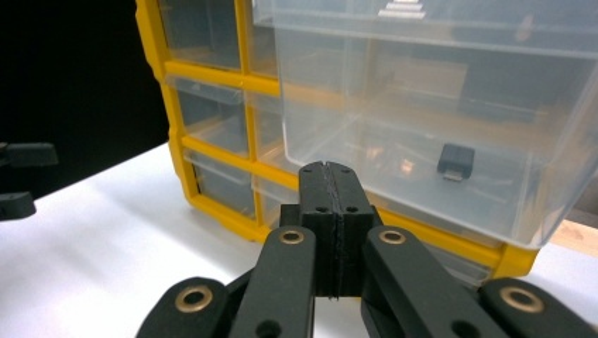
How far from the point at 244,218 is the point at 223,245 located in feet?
0.141

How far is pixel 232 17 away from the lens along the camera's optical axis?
0.887 feet

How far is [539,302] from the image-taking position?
2.17 inches

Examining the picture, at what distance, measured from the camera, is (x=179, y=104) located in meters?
0.374

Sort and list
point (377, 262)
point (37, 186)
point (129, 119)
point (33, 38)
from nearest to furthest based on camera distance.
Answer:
point (377, 262)
point (33, 38)
point (37, 186)
point (129, 119)

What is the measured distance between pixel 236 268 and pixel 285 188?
123 millimetres

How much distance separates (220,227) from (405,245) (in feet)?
1.255

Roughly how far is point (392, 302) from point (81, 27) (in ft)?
4.876

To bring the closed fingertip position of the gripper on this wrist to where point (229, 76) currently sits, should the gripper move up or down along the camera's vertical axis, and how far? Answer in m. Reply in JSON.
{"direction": "up", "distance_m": 0.096}

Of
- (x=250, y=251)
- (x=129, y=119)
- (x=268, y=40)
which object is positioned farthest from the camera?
(x=129, y=119)

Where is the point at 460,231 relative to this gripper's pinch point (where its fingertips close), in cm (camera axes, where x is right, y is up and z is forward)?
(11.5, -4.1, 12.0)

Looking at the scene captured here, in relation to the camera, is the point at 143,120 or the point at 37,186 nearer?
the point at 37,186

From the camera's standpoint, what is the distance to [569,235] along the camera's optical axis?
16.82 inches

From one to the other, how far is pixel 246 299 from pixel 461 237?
0.742 ft

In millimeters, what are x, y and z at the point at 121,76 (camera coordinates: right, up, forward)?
(-768, 402, 1328)

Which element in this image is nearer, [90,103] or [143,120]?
[90,103]

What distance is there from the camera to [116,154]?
1422 millimetres

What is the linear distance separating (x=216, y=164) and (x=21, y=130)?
1.182 metres

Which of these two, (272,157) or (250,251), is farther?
(250,251)

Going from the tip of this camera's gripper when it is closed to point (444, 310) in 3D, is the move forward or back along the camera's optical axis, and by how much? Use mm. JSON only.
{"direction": "back", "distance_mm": 61}

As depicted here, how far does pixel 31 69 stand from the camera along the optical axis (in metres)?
1.074

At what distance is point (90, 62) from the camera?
121.7cm

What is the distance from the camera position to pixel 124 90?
1.358 m

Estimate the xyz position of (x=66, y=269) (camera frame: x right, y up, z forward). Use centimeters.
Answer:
(-27.5, -12.0, 36.2)

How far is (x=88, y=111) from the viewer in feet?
4.153

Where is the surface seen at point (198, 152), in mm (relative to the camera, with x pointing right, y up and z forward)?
(-126, 20, 384)

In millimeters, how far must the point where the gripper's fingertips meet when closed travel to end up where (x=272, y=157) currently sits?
211
